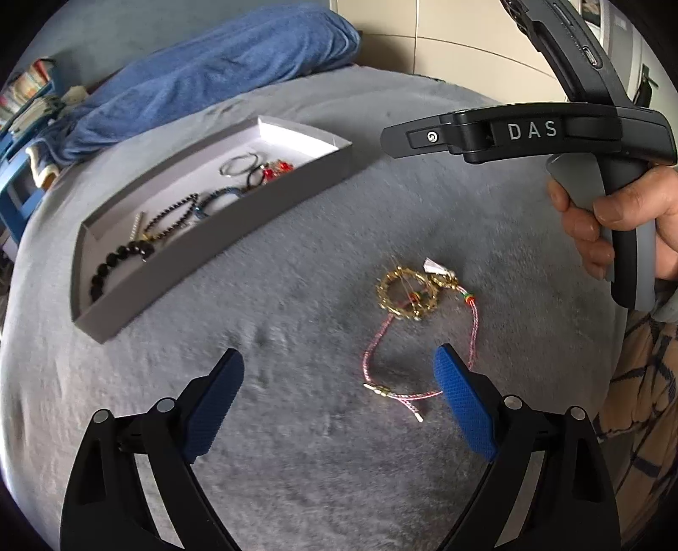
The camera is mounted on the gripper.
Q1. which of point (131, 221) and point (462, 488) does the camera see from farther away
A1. Point (131, 221) is further.

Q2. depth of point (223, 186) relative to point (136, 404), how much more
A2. Close to 137mm.

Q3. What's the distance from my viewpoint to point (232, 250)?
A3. About 195mm.

